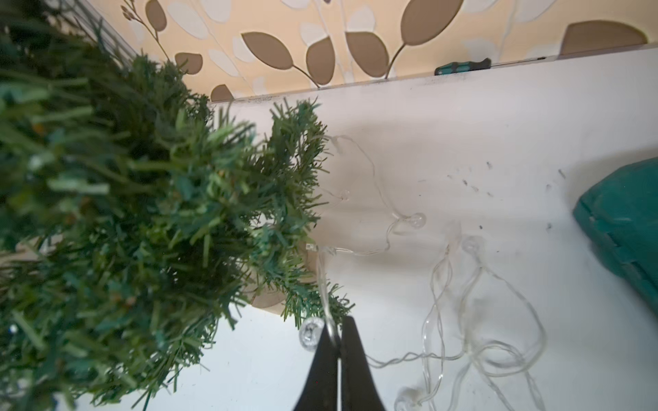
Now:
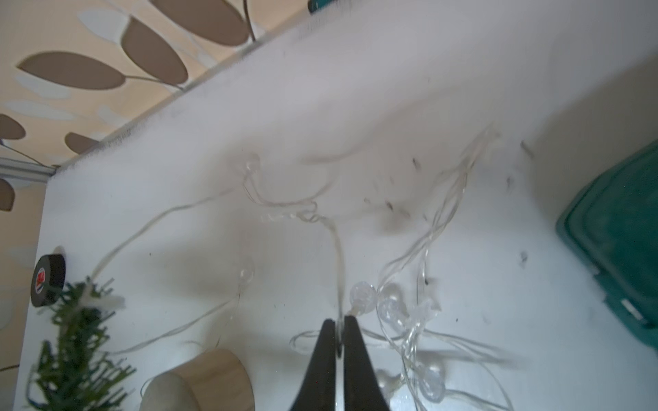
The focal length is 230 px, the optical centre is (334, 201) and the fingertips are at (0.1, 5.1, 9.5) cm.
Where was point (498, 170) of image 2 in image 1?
[542, 179]
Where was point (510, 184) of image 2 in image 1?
[548, 188]
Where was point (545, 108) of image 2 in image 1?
[576, 157]
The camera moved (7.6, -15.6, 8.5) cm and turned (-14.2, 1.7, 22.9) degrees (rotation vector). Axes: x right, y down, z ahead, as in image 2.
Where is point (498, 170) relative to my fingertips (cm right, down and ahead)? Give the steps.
Match in image 1: (542, 179)
Lens distortion: small
With the camera's turn undone = (542, 179) rotated by (14.2, -1.7, -22.9) degrees = (512, 35)
Parallax in y = 35 - 170 = -135 px
Pixels from centre = 35 - 201 = -166 px
Depth = (focal length · move down - pixels from centre · move ahead) / parallax = (230 · (-15.6) - (-166) · 8.5) / (-135) = (-3588 - (-1411)) / (-135) = -2177 / (-135) = 16.1 cm
Right of the camera ≈ 11.4 cm
Down from the camera ≈ -2.0 cm
From the fingertips = (right, down, depth) - fingertips = (11.4, -2.0, 16.1) - (0.1, 5.1, 9.5) = (11.3, -7.1, 6.6) cm
Would the fingertips close on that exact spot? no
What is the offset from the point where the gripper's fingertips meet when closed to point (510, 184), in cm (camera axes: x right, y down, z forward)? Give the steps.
Match in image 1: (548, 188)
Lens distortion: small
With the camera's turn undone = (548, 188) rotated by (14.2, -1.7, -22.9) degrees = (520, 43)
Parallax in y = 43 - 184 = -141 px
Pixels from centre = 43 - 201 = -158 px
Depth = (focal length · move down - pixels from centre · move ahead) / parallax = (230 · (-15.6) - (-158) · 8.5) / (-141) = (-3588 - (-1343)) / (-141) = -2245 / (-141) = 15.9 cm
Right of the camera = (x - centre x) · depth / focal length = (510 - 334) · 15.9 / 230 = 12.2 cm
Down from the camera = (y - centre y) · depth / focal length = (184 - 201) · 15.9 / 230 = -1.2 cm
From the fingertips = (right, down, depth) - fingertips = (12.2, -1.2, 15.9) - (0.1, 5.1, 9.5) = (12.1, -6.3, 6.4) cm
Would the fingertips close on that exact spot? no
